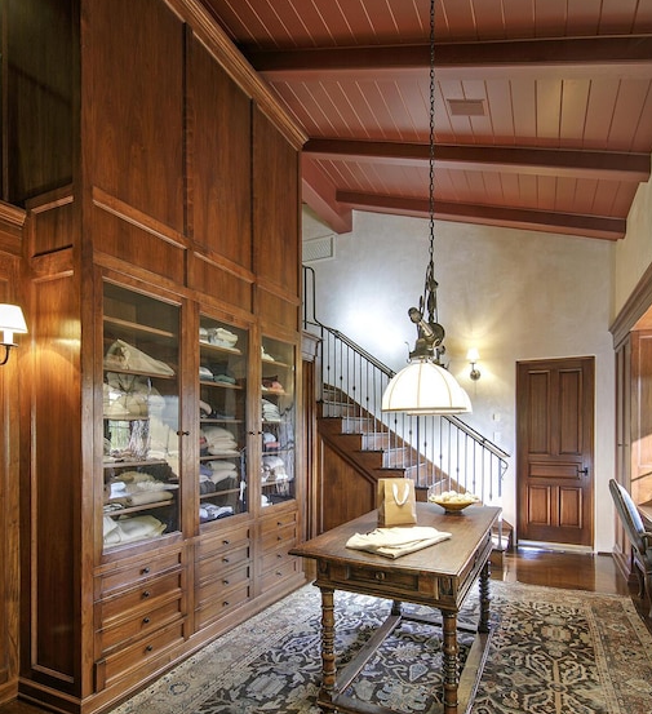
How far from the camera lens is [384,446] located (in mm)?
6517

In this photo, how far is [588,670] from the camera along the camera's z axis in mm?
2950

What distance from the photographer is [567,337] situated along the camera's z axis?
632cm

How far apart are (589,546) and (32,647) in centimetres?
571

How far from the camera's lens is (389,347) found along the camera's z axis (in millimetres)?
7382

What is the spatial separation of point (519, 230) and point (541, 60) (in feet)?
11.5

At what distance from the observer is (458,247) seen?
6964 mm

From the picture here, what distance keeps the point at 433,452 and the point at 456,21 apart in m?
4.68

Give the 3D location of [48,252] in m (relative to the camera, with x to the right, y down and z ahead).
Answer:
(-1.45, -0.54, 2.72)

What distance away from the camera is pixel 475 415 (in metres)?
6.75

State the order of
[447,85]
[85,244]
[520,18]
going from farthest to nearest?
1. [447,85]
2. [520,18]
3. [85,244]

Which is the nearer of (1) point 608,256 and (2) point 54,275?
(2) point 54,275

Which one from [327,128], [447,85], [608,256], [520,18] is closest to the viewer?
[520,18]

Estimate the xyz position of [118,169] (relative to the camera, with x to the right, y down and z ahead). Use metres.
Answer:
(-1.11, -0.99, 2.80)

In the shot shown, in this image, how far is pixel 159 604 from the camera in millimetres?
2881

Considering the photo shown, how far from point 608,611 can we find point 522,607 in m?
0.63

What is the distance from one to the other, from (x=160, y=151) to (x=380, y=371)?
4.54 metres

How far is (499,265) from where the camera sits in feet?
22.1

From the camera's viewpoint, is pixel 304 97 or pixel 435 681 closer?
pixel 435 681

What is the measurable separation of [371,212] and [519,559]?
489 centimetres

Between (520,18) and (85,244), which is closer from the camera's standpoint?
(85,244)

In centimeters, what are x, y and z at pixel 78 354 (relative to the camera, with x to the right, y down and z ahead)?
(-122, -1, 254)

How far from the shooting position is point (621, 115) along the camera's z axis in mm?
3840
